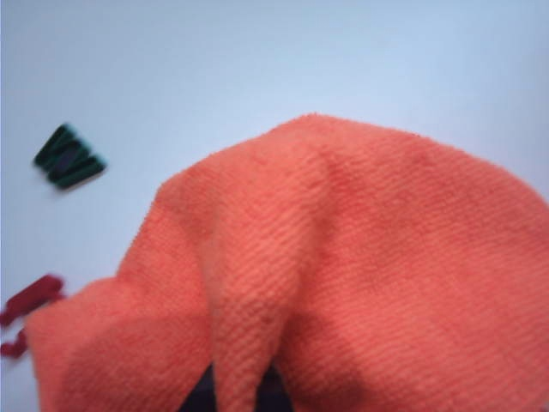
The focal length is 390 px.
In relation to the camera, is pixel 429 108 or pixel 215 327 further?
pixel 429 108

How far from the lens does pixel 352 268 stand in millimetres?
118

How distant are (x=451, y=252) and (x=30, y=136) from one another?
7.57 inches

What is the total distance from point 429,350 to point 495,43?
13.5 cm

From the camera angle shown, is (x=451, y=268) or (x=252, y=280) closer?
(x=252, y=280)

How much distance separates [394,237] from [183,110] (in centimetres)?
11.3

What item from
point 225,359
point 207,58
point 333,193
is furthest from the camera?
point 207,58

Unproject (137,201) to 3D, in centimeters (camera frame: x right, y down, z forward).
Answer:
(-6.0, -0.2, 16.3)

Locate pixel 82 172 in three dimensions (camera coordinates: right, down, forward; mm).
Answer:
(-87, -15, 171)

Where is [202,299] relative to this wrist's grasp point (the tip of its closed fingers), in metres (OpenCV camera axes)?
(-0.014, -0.011, 0.020)

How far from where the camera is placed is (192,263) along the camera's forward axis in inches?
4.72

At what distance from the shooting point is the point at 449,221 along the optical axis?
0.127 metres

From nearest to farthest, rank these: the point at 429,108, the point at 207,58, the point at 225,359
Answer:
the point at 225,359 → the point at 429,108 → the point at 207,58

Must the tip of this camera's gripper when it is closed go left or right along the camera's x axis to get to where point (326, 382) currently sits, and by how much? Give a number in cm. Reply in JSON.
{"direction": "right", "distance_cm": 2.1}

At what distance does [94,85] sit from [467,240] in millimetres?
183

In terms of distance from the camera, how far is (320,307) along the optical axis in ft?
0.372

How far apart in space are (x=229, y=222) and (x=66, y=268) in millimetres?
88

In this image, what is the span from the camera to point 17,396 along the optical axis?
0.450 ft

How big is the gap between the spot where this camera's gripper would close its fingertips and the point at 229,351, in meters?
0.007

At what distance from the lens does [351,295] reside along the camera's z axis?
0.384ft

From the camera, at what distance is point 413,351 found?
0.110m

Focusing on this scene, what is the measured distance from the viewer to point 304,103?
17.1 centimetres

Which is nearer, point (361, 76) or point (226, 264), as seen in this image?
point (226, 264)

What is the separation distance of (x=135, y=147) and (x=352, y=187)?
107mm

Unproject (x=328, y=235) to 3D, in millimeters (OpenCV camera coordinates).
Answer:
(14, 8, 115)

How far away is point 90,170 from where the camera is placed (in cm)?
17.1
